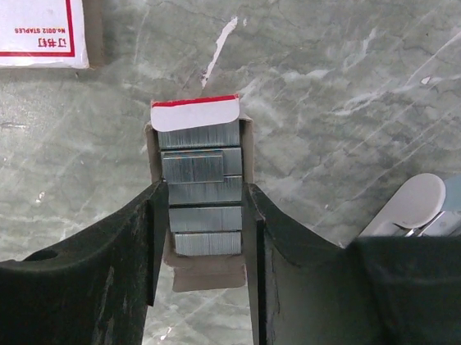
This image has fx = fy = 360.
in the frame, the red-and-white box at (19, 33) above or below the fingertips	above
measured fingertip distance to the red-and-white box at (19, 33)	4 inches
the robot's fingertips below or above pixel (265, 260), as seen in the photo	above
